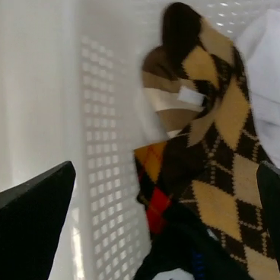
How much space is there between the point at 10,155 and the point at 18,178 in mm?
25

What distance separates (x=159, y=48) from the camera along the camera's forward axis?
0.957 feet

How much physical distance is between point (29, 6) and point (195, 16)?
193mm

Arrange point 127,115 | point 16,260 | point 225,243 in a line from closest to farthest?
point 16,260, point 225,243, point 127,115

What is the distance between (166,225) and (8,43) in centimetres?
25.1

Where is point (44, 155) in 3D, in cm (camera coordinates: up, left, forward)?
(-1.6, 9.9, 32.4)

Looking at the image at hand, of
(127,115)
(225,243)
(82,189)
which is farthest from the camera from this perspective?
(127,115)

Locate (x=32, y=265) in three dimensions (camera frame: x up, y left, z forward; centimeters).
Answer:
(-4.4, 3.7, 11.0)

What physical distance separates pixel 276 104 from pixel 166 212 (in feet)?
0.486

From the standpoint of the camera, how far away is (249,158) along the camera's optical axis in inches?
8.98

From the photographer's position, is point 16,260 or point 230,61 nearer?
point 16,260

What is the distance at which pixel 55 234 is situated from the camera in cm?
13.2

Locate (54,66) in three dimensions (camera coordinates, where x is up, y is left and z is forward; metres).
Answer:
(0.079, 0.089, 0.323)

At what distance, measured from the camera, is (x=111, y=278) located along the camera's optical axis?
0.232 meters

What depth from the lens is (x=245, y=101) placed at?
218 mm

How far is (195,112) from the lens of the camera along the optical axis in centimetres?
28.2

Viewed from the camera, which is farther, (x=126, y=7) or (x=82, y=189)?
(x=126, y=7)

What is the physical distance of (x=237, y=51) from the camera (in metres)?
0.218

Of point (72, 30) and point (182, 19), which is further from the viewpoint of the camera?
point (182, 19)

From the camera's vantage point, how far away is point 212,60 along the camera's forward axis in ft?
0.828

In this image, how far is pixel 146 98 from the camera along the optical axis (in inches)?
11.62

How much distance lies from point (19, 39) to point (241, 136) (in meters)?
0.254

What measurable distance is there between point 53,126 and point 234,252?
21.4 centimetres
